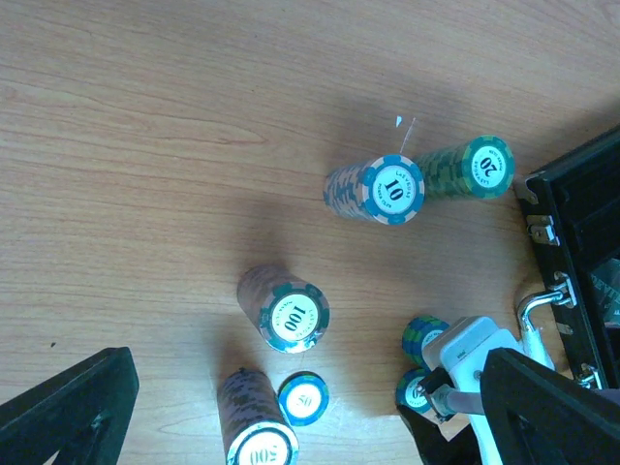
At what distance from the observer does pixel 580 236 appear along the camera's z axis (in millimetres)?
305

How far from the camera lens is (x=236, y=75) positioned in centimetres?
25.0

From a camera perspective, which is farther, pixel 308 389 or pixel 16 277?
pixel 308 389

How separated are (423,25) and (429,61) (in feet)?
0.09

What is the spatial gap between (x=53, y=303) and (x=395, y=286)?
0.768 feet

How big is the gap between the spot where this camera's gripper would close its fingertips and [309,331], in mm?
111

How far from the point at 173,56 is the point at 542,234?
12.18 inches

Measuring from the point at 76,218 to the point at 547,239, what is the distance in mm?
346

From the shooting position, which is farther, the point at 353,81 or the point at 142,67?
the point at 353,81

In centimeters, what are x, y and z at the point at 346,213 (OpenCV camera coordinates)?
(2.6, -1.4, 24.8)

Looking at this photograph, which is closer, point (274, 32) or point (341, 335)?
point (274, 32)

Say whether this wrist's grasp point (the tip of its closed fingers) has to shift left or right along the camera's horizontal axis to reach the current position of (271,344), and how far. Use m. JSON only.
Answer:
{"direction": "left", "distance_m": 0.019}

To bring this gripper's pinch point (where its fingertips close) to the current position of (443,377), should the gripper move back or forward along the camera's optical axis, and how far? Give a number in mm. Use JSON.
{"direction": "forward", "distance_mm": 107}

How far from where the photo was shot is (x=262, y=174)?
0.852 feet

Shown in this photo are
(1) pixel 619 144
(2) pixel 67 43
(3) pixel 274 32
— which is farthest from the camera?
(1) pixel 619 144

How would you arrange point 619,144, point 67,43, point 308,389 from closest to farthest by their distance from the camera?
point 67,43
point 308,389
point 619,144

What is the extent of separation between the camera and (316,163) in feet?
0.89

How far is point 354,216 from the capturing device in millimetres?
243

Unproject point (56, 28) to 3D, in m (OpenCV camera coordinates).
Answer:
(-0.145, -0.120, 0.218)

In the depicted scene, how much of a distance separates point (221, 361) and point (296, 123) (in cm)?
17.3

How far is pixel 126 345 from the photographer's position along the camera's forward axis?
0.792 feet

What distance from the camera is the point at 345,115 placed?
27.4 cm

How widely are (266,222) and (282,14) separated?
5.58 inches

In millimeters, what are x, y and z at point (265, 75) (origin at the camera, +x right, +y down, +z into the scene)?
(-27, -108, 255)

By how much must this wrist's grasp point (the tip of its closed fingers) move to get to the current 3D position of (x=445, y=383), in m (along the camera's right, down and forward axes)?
(0.075, 0.046, 0.110)

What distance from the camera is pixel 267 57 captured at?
25.5 cm

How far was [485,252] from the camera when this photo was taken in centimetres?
32.2
